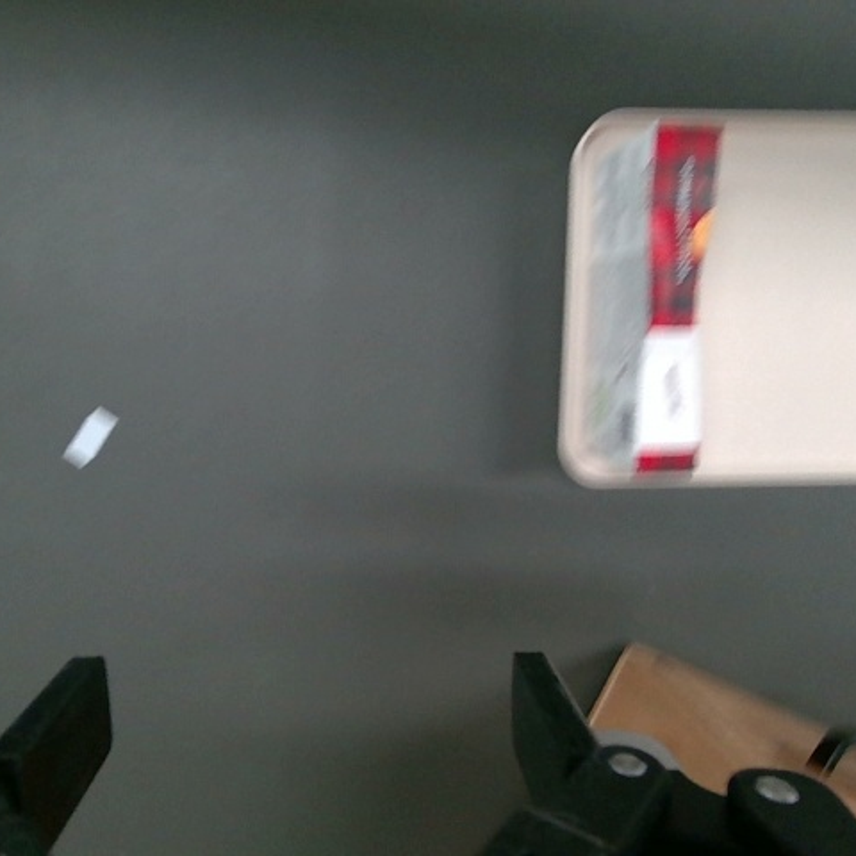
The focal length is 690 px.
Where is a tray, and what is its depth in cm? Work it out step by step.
Location: (826, 286)
Edges: (739, 113), (739, 484)
Size in the image = 484 - 113 = 371 px
Actual size ≈ 27.5 cm
Distance from the camera = focal length * actual size / size in the image = 690 * 27.5 / 371 = 51.1 cm
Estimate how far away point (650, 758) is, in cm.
10.5
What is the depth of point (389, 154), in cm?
49.0
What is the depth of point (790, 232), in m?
0.512
